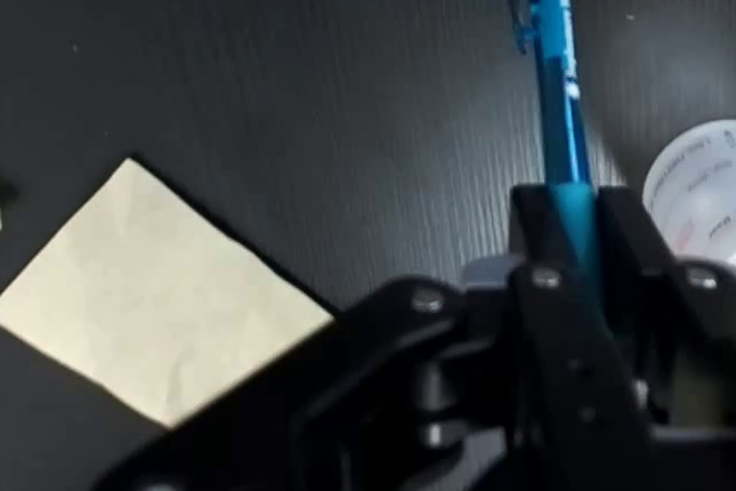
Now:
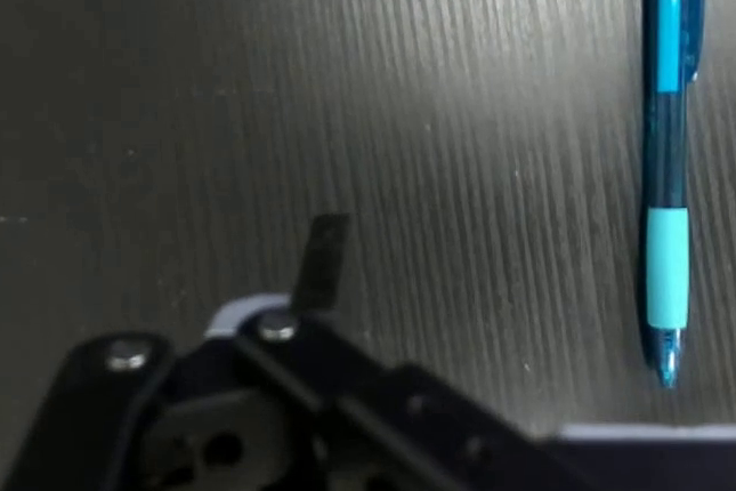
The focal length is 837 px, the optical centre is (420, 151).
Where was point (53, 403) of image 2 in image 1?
on the gripper
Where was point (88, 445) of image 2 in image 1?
on the gripper
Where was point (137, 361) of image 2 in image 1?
on the gripper
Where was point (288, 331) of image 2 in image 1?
on the gripper
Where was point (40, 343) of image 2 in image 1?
out of view
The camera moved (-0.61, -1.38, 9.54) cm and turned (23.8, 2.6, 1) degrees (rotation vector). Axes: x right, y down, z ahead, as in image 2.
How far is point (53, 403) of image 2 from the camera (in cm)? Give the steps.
Same point in image 1: it moves with the camera, so can't triangulate
Depth by eye ≈ 9.9 cm
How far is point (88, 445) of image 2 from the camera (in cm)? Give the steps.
Same point in image 1: it moves with the camera, so can't triangulate
Depth by eye ≈ 9.1 cm
